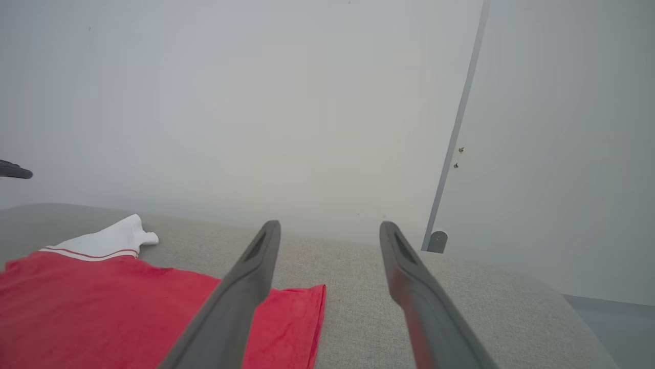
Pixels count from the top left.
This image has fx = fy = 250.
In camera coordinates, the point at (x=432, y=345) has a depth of 6 centimeters.
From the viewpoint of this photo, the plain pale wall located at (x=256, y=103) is 53 centimeters away.
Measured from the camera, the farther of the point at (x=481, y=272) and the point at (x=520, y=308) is the point at (x=481, y=272).
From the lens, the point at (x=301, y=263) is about 37 centimeters away.
